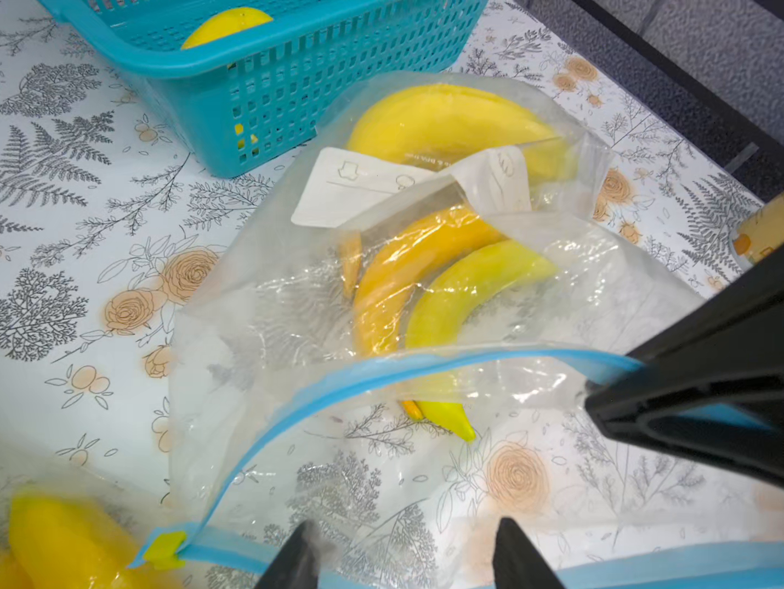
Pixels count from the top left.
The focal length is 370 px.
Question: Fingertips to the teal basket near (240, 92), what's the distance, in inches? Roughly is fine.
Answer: Close to 9 inches.

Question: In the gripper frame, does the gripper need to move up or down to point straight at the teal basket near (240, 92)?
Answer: You'd move up.

